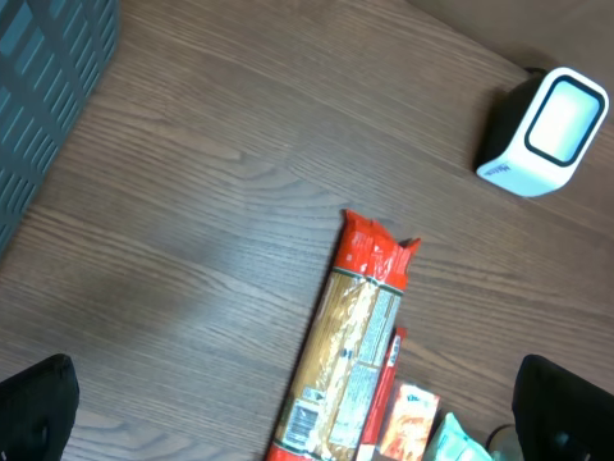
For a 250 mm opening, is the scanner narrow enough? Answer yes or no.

yes

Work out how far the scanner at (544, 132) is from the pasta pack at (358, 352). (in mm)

approximately 311 mm

